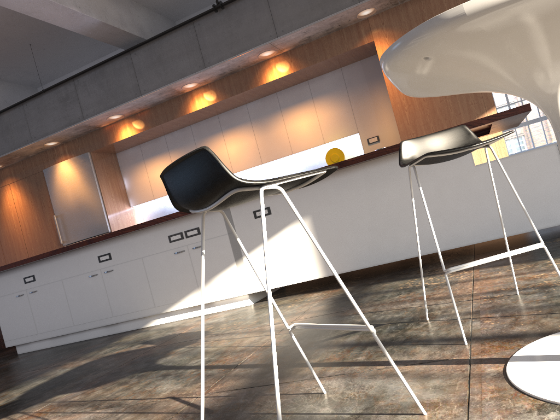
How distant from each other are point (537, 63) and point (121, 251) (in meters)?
4.19

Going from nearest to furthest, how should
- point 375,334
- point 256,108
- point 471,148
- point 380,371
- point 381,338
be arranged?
point 375,334
point 380,371
point 471,148
point 381,338
point 256,108

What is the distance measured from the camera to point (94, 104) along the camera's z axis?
259 inches

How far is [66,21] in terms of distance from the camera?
5.45 metres

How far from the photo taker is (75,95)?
21.9ft

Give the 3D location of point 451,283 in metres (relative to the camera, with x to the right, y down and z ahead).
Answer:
(0.91, 0.38, 2.91)

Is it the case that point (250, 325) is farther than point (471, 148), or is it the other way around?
point (250, 325)

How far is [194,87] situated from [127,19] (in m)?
1.15

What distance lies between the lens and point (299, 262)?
4016 mm

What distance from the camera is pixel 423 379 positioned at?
1555 millimetres

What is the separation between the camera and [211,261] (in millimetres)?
4300

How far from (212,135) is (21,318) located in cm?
348

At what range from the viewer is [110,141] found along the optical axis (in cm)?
715

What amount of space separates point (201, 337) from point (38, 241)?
7500 mm

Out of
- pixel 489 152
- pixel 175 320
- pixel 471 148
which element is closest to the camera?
pixel 471 148

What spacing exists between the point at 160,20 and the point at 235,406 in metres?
6.44

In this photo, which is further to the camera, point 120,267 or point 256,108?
point 256,108

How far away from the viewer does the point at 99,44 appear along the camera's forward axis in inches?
287

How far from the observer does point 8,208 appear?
7965mm

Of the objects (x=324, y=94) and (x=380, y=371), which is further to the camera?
(x=324, y=94)

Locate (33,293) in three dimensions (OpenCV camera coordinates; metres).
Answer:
(-2.79, 0.76, 5.07)

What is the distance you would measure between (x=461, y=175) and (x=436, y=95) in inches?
81.2

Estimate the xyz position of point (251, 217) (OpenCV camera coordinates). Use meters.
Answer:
(-0.42, -0.02, 4.13)
